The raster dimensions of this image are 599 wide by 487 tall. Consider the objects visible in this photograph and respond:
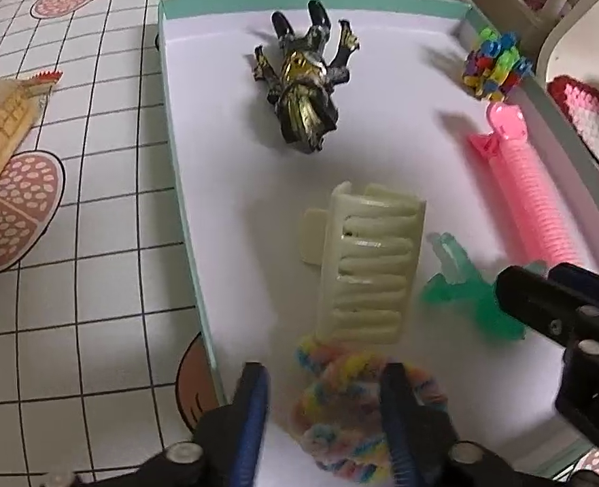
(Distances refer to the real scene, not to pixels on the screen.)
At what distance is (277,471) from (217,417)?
60mm

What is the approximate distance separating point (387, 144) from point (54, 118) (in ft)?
0.602

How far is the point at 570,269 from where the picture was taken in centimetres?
15.0

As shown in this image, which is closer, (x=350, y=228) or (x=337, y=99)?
(x=350, y=228)

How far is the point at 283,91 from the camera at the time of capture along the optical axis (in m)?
0.200

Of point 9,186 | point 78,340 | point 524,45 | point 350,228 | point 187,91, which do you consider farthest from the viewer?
point 524,45

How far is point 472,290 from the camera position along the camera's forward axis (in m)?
0.168

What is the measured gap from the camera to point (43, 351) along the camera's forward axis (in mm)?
140

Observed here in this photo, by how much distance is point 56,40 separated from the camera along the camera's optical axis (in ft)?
0.752

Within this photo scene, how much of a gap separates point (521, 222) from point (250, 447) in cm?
17.1

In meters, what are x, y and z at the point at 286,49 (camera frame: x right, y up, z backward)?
(-0.008, 0.102, -0.204)

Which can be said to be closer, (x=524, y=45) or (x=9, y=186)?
(x=9, y=186)

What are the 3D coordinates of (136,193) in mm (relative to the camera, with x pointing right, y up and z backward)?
(-75, 23, -181)

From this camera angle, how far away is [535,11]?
33.9 cm

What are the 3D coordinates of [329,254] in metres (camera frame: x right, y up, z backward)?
(0.009, -0.003, -0.127)

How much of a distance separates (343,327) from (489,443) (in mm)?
87

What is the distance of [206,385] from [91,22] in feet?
0.851

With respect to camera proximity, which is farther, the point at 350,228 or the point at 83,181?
the point at 83,181

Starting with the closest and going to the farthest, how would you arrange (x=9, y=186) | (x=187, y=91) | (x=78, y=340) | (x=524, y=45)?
(x=78, y=340) → (x=9, y=186) → (x=187, y=91) → (x=524, y=45)

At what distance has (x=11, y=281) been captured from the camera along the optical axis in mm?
151

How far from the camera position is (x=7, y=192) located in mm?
171

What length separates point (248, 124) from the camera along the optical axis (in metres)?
0.205
